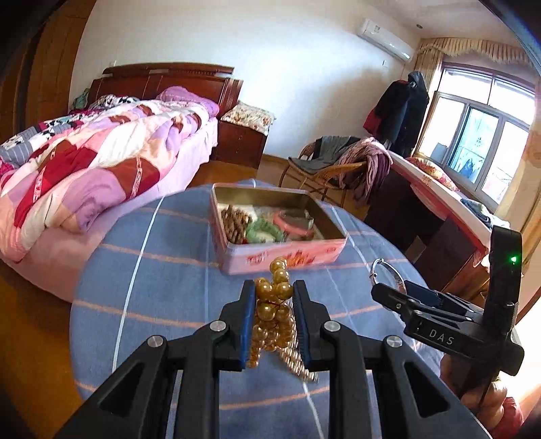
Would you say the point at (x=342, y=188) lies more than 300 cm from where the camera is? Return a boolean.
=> False
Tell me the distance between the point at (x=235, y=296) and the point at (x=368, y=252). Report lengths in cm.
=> About 27.4 cm.
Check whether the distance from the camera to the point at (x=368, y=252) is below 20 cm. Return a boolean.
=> False
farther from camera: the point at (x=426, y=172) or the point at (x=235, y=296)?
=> The point at (x=426, y=172).
